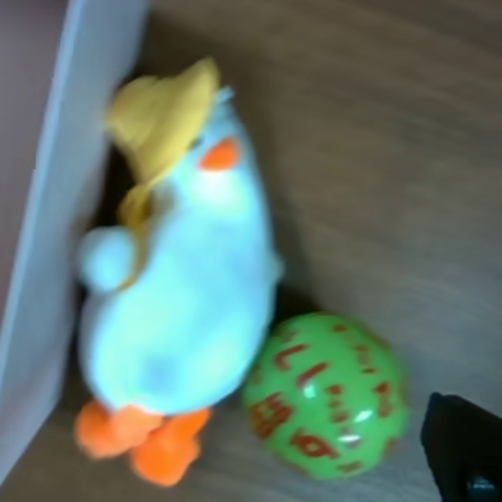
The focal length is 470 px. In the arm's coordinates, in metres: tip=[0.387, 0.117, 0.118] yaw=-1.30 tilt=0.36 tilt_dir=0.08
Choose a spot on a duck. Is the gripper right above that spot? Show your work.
Duck: at (177, 286)
Spot straight below the gripper: (201, 324)
Error right in the image: about -0.009 m
Error up in the image: about 0.014 m
Image right, in the arm's axes = (cos(yaw), sin(yaw)) = (cos(-1.30), sin(-1.30)) = (0.267, -0.964)
Image up, in the arm's axes = (-sin(yaw), cos(yaw)) = (0.964, 0.267)
Move = error right * image right + error up * image up = -0.009 * (0.267, -0.964) + 0.014 * (0.964, 0.267) = (0.011, 0.012) m
New position = tip + move = (0.387, 0.117) + (0.011, 0.012) = (0.398, 0.129) m
Length of the move = sqrt(0.011^2 + 0.012^2) = 0.016 m
Lined up (within 0.02 m)? 0.016 < 0.02, so yes
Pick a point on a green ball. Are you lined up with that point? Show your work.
Green ball: at (324, 395)
Spot straight below the gripper: (201, 324)
Error right in the image: about 0.043 m
Error up in the image: about -0.024 m
Image right, in the arm's axes = (cos(yaw), sin(yaw)) = (cos(-1.30), sin(-1.30)) = (0.267, -0.964)
Image up, in the arm's axes = (-sin(yaw), cos(yaw)) = (0.964, 0.267)
Move = error right * image right + error up * image up = 0.043 * (0.267, -0.964) + (-0.024) * (0.964, 0.267) = (-0.012, -0.048) m
New position = tip + move = (0.387, 0.117) + (-0.012, -0.048) = (0.375, 0.069) m
Length of the move = sqrt((-0.012)^2 + (-0.048)^2) = 0.049 m
Lined up (within 0.02 m)? 0.049 >= 0.02, so no
